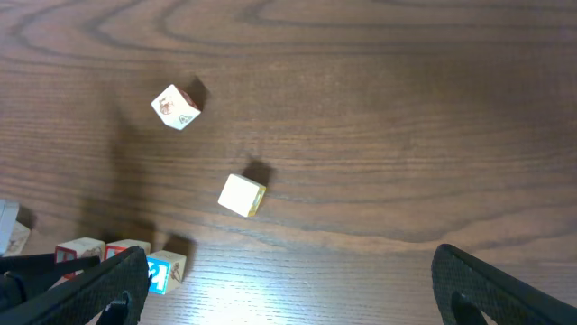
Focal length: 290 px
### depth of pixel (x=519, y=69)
26.0 centimetres

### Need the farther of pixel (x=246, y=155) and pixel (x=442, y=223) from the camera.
pixel (x=246, y=155)

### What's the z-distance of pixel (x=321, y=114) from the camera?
28.8 centimetres

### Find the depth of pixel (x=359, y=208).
27.3 centimetres

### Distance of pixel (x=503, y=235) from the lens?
24.9 centimetres

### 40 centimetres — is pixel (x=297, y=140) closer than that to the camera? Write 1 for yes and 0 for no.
1

